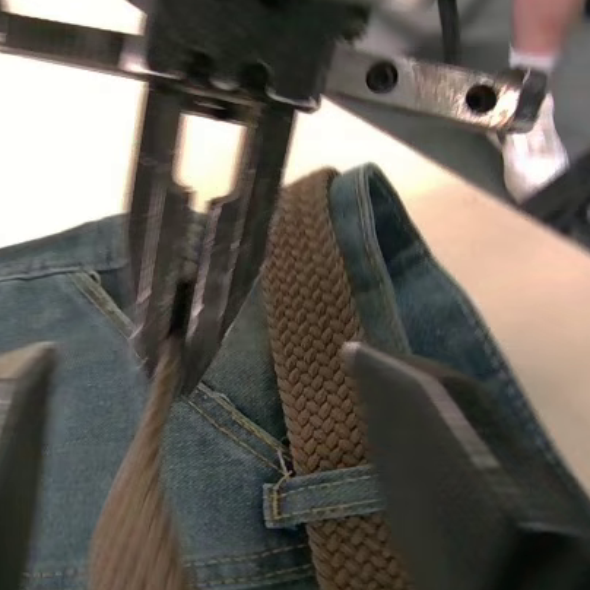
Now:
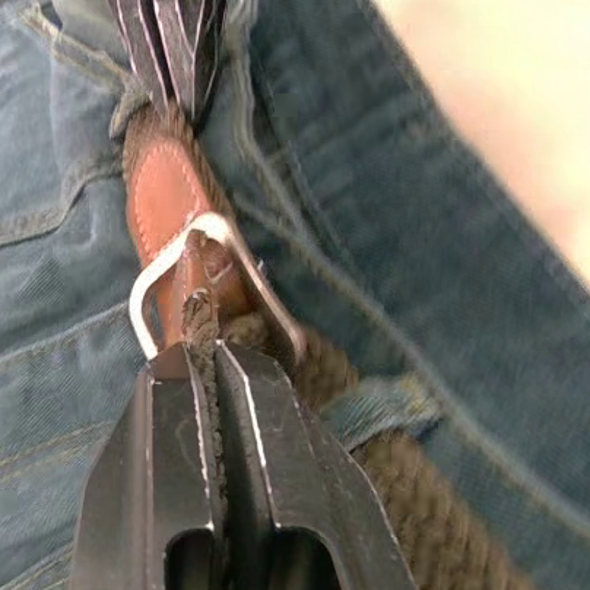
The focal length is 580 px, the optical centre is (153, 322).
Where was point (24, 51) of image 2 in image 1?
[76, 323]
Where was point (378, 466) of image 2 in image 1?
on the gripper
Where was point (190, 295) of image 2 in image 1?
out of view
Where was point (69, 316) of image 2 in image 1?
out of view
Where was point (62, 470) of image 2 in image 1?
out of view
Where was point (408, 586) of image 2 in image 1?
on the gripper
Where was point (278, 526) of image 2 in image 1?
on the gripper
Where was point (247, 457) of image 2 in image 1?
on the gripper
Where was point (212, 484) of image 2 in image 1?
on the gripper
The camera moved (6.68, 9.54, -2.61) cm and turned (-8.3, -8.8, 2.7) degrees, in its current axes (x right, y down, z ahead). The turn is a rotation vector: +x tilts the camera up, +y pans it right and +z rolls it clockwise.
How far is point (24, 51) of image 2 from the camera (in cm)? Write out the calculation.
In image 1: (76, 323)
Lens distortion: small
With the camera's turn undone = (76, 323) rotated by (8.3, 8.8, -2.7) degrees = (163, 240)
Shift in y = 240 - 51 = 189 px
Pixels from centre = 240 - 322 = -82 px
Depth = (focal length · move down - pixels from centre · move ahead) / shift = (580 · 9.54 - (-82) · (-2.61)) / 189 = (5533.2 - 214.02) / 189 = 5319.18 / 189 = 28.1 cm
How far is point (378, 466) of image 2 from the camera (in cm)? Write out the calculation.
In image 1: it moves with the camera, so can't triangulate
Depth ≈ 9.0 cm
